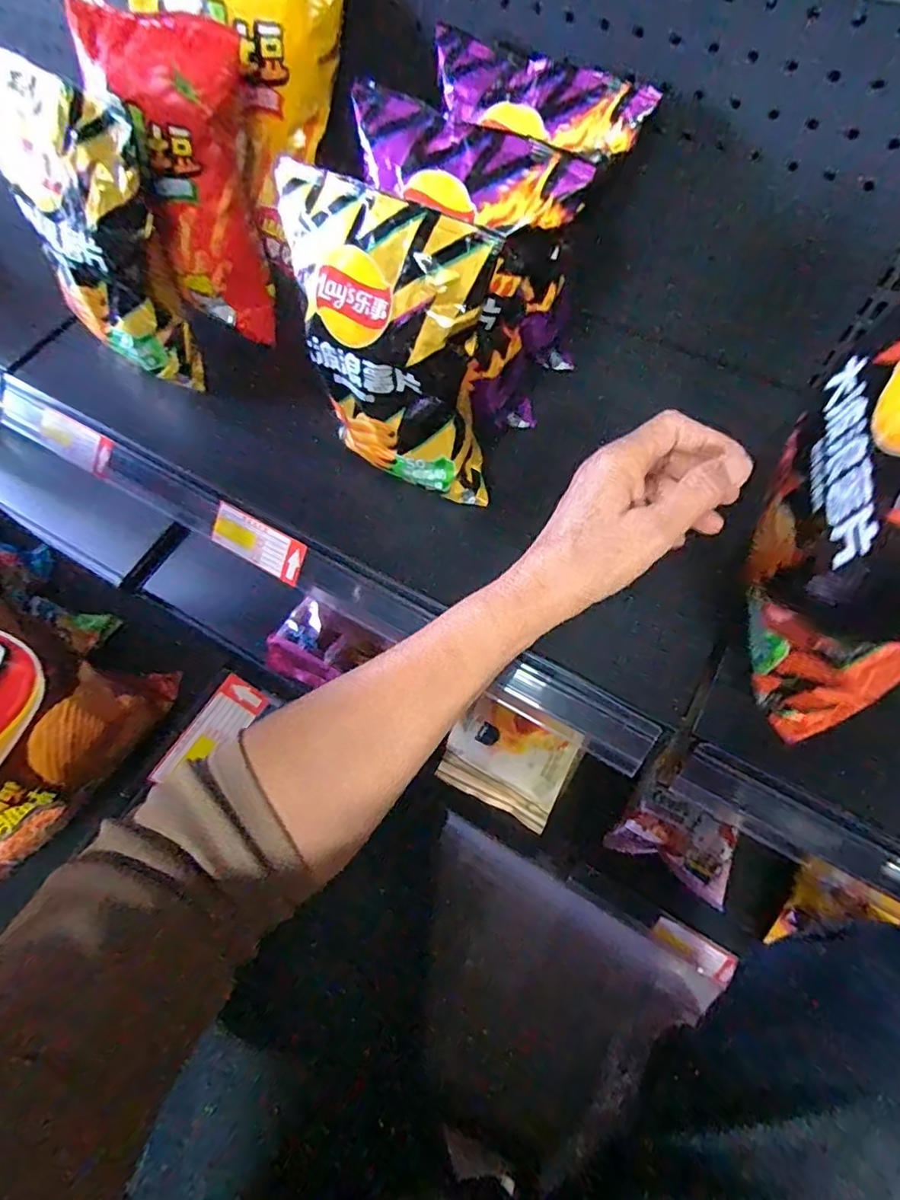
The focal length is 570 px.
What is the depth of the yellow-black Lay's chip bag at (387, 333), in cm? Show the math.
Endpoints: (282, 158), (487, 504)
Real span ≈ 29.0 cm
Apparent span = √((487 − 282)² + (504 − 158)²) = 402 px
Distance from the camera = focal length × real span ÷ apparent span = 570 × 29.0 ÷ 402 = 41.1 cm
